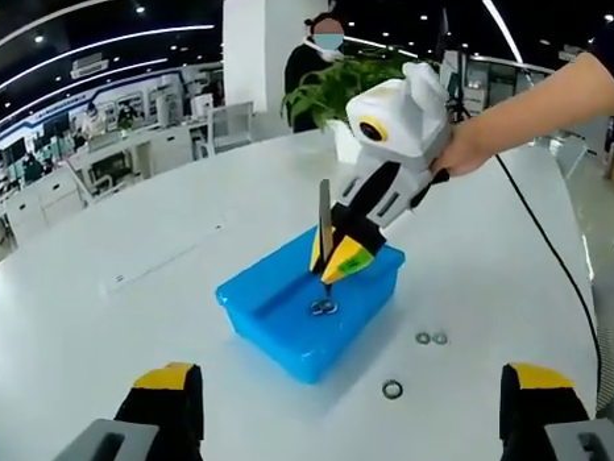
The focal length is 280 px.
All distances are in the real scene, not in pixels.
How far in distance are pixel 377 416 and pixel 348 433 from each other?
28mm

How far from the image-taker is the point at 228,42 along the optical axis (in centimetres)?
295.8

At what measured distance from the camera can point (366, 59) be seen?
0.640 metres

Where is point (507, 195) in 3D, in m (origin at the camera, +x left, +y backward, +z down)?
(-0.475, -0.538, -0.091)

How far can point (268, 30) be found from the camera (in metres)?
2.537

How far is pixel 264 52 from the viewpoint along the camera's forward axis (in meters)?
2.633

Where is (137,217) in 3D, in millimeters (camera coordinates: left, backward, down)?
(402, -570, -34)

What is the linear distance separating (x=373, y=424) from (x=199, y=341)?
7.47 inches

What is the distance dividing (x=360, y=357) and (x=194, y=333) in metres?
0.178

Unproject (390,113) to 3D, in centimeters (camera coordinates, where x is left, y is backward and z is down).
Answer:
(-6.0, -18.9, -8.8)

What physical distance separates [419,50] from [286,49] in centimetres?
306.0

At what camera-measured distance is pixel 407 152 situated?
20.7cm

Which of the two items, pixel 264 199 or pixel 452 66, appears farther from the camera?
pixel 452 66

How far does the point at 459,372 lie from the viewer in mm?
199

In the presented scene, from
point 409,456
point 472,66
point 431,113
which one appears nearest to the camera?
point 409,456

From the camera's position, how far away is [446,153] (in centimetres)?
22.4

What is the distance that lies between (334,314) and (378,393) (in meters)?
0.101

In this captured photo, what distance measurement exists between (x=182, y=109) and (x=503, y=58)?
5.730 metres

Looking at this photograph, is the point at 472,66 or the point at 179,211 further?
the point at 472,66

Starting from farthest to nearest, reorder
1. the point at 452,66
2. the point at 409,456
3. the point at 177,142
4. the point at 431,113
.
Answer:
1. the point at 177,142
2. the point at 452,66
3. the point at 431,113
4. the point at 409,456

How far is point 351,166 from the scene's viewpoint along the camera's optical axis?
748mm

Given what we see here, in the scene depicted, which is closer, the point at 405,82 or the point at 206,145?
the point at 405,82

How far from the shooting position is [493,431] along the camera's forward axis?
5.48 inches
